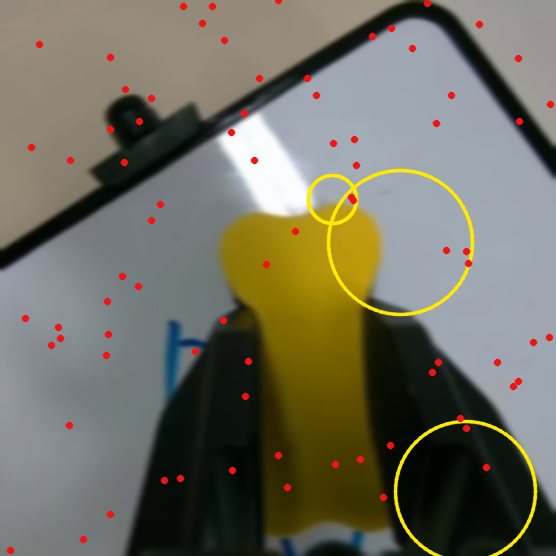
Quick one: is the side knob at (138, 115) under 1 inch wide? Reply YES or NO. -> YES
